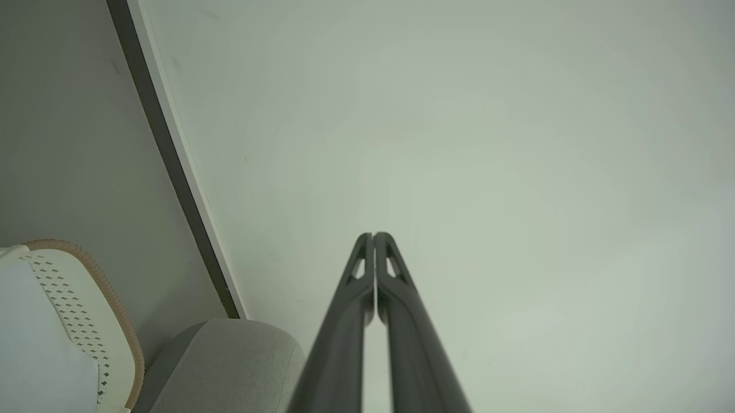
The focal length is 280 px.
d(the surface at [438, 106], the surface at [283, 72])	12.6 in
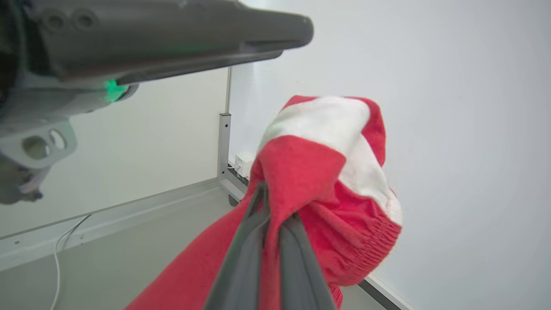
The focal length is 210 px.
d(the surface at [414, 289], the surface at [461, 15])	26.1 in
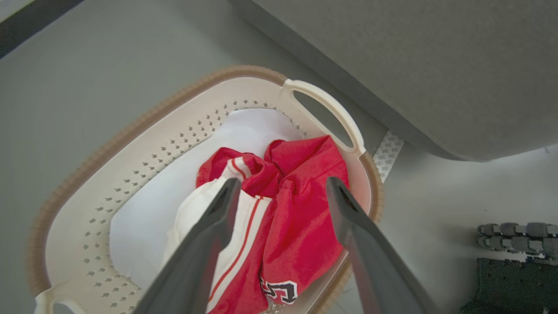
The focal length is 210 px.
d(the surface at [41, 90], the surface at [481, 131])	26.3 in
